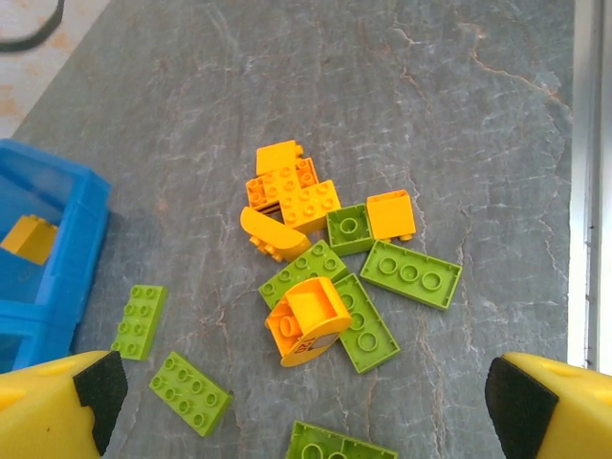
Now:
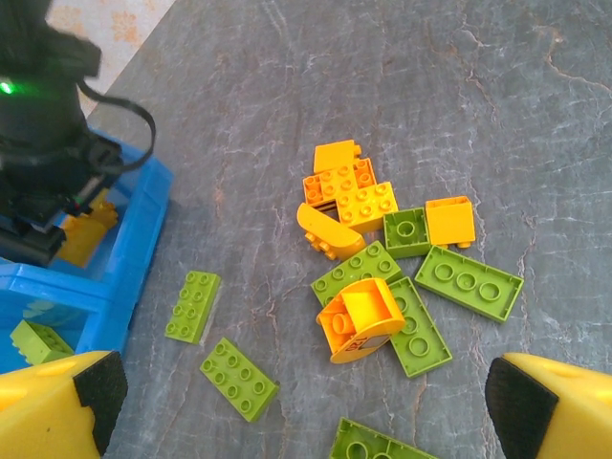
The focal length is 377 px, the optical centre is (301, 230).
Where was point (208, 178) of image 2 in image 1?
[150, 187]
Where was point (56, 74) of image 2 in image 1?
moved
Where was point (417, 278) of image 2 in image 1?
[362, 274]
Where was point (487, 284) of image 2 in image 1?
[429, 274]
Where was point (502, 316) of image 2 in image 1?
[444, 305]
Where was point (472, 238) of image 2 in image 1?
[413, 230]
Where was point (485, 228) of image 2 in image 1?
[425, 219]
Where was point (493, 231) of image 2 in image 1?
[433, 222]
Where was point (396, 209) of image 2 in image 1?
[339, 207]
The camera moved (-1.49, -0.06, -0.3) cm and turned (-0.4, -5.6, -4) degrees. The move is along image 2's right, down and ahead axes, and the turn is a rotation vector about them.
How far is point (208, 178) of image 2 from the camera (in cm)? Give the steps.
Match in image 1: (150, 187)
Lens distortion: small
Corrected for the turn = (150, 187) rotated by (0.4, 5.6, 4) degrees = (194, 177)
Shift in x = 194 − 208 = -14 px
Pixels from centre = 194 − 301 = -107 px
Depth = (focal length × move right − pixels from centre × move ahead) ÷ shift = (377 × (-1.49) − (-107) × (-0.3)) ÷ (-14) = (-561.73 − 32.1) ÷ (-14) = -593.83 ÷ (-14) = 42.4 cm
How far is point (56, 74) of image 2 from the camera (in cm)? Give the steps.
Match in image 1: it moved, so can't triangulate
Estimated depth ≈ 22.0 cm
